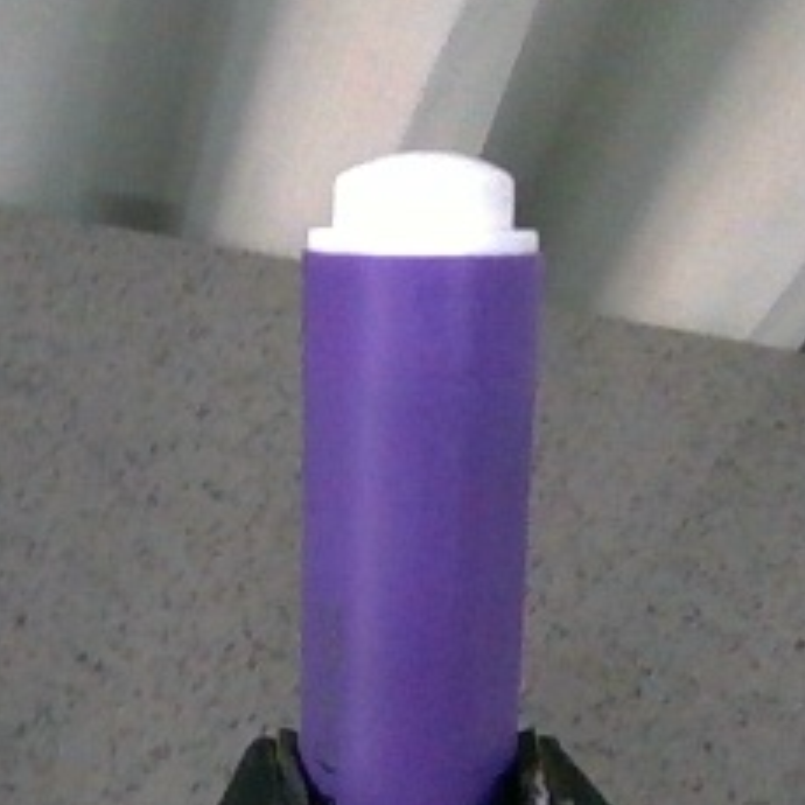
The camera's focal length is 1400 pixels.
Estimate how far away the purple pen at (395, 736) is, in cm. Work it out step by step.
Physical size: about 1.4 cm
Opposite edges: (301, 735), (514, 738)
Size in the image = sqrt((514 - 301)^2 + (738 - 735)^2) = 213 px
Distance from the camera = focal length * physical size / size in the image = 1400 * 1.4 / 213 = 9.2 cm
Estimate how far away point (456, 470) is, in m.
0.087
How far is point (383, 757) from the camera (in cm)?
8.9
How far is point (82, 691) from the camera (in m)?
0.283
